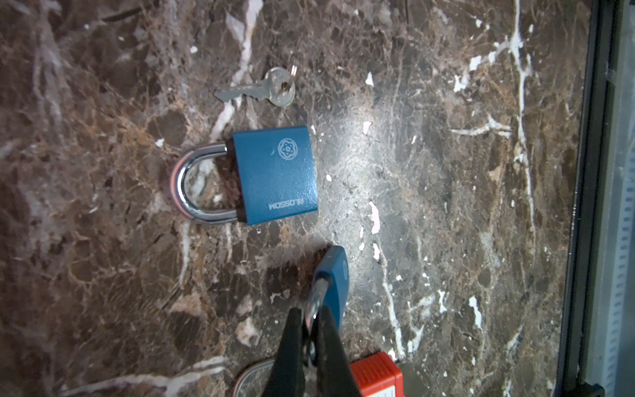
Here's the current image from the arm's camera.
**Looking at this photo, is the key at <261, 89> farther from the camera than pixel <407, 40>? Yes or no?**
no

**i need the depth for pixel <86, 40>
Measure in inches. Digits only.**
3.8

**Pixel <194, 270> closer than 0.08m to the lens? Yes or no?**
no

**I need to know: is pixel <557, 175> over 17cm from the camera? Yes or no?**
yes

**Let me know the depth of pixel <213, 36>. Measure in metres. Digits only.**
0.114

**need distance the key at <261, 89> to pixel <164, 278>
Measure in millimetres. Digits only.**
105

